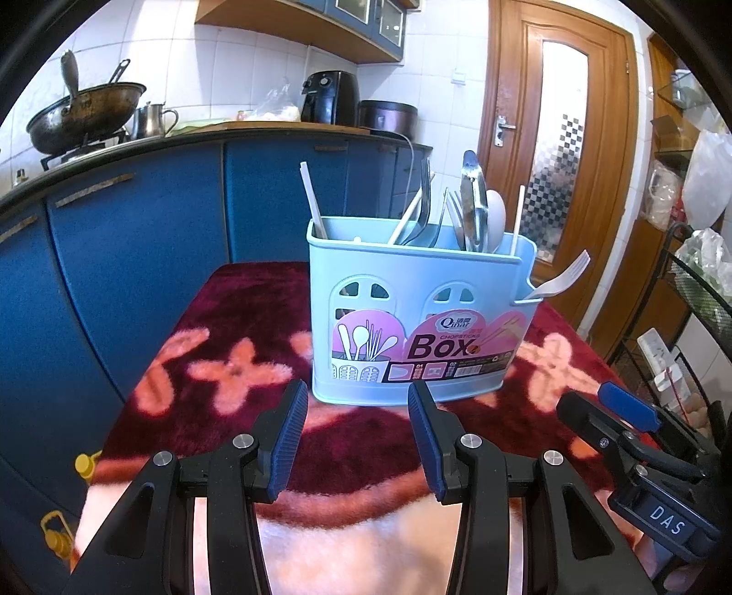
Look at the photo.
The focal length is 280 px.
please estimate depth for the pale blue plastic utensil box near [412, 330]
0.19 meters
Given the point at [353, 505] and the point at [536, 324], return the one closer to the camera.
the point at [353, 505]
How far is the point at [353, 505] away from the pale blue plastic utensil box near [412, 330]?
0.12 meters
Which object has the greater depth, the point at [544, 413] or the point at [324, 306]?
the point at [544, 413]
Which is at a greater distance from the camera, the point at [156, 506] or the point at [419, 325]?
the point at [419, 325]
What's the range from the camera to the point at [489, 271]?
0.17 meters
